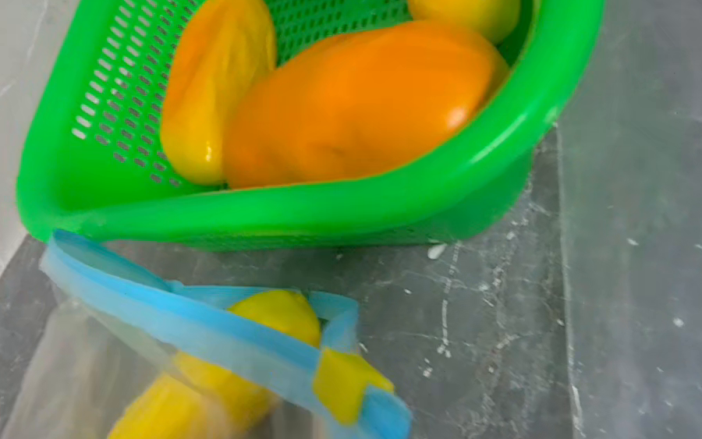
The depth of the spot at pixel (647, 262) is 7.8 inches.
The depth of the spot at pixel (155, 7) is 12.8 inches.
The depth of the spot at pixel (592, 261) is 8.1 inches.
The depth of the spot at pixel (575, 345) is 7.7 inches.
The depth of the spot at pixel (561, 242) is 8.4 inches.
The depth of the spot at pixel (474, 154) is 5.5 inches.
